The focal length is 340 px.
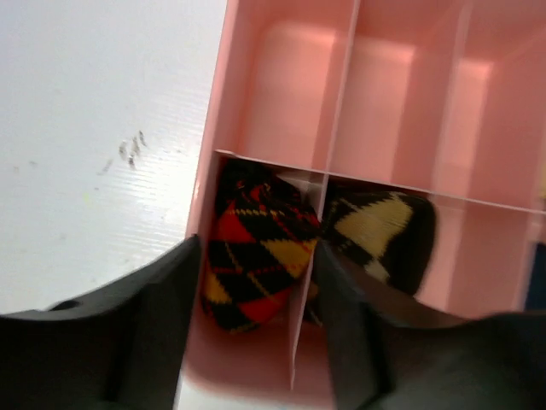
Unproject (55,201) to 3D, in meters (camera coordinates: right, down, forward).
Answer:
(-0.157, -0.004, 0.241)

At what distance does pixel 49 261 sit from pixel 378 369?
0.26 metres

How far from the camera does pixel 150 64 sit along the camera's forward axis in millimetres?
241

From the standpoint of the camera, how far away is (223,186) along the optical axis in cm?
18.2

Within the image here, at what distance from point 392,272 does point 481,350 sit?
6.01 inches

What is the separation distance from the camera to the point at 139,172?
0.794 feet

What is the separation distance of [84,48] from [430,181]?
252 millimetres

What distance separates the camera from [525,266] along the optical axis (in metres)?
0.18

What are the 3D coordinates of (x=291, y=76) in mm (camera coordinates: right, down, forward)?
(14, -95, 241)

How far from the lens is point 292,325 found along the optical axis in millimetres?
196

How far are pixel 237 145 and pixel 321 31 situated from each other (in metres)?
0.10

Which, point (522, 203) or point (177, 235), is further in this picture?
point (177, 235)

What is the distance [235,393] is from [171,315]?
80 millimetres

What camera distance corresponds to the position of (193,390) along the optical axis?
0.25 m

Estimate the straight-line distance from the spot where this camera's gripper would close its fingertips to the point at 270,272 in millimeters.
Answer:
33

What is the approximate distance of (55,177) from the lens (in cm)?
24.1

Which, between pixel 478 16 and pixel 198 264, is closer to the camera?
pixel 198 264

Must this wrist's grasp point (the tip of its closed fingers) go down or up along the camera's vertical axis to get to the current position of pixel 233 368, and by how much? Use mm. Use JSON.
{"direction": "down", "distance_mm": 67}

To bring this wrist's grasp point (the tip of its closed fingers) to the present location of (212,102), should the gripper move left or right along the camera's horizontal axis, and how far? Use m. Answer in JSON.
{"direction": "left", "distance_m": 0.023}

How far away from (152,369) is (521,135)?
0.24 meters

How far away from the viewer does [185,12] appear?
0.24m

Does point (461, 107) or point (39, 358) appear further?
point (461, 107)

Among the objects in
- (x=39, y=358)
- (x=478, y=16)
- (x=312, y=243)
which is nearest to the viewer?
(x=39, y=358)

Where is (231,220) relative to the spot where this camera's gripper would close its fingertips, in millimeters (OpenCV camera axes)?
(-15, -11, 27)

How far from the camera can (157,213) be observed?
24.3 centimetres

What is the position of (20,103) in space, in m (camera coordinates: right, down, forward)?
(-0.182, -0.075, 0.239)

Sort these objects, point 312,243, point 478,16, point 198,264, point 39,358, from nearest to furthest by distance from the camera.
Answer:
point 39,358 → point 198,264 → point 312,243 → point 478,16
